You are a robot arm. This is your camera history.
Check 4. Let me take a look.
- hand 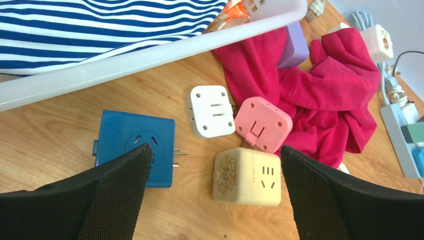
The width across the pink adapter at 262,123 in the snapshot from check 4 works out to 0.065 meters.
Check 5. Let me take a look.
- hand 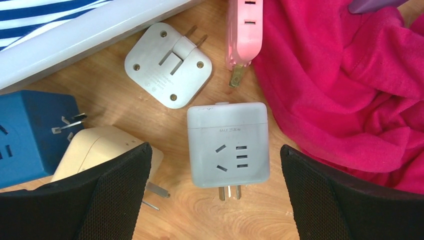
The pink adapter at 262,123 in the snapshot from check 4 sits 0.258 meters from the camera.
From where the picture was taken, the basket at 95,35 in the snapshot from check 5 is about 0.094 meters away.
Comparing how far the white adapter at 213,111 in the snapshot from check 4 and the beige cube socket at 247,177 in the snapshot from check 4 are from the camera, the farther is the white adapter.
